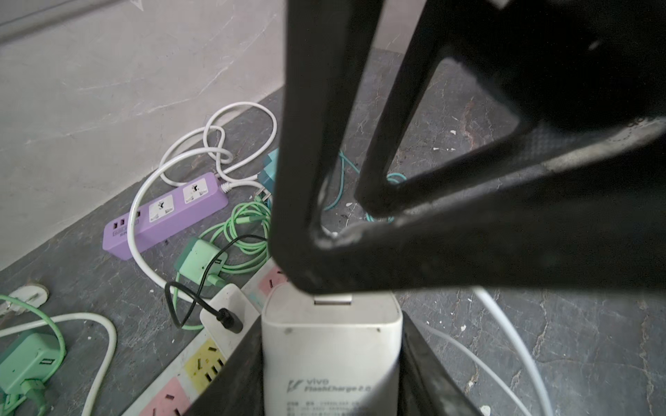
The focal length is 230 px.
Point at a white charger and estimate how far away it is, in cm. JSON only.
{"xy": [331, 340], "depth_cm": 7.0}
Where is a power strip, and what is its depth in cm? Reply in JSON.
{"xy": [195, 200], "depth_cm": 33.1}
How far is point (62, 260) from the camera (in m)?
0.341
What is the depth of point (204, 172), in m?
0.408
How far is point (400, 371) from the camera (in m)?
0.080
